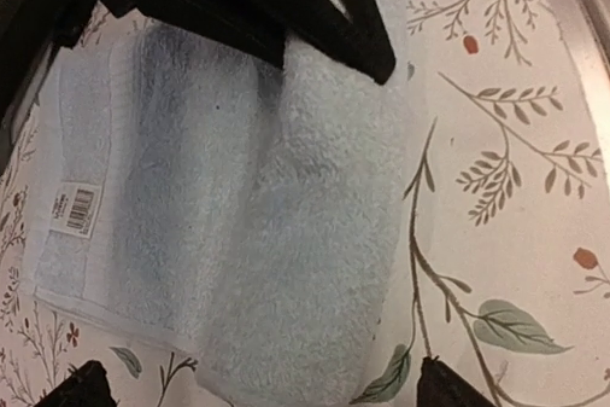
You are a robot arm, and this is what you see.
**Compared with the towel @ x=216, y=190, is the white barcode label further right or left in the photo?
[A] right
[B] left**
B

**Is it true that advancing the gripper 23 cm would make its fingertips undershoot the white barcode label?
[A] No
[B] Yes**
A

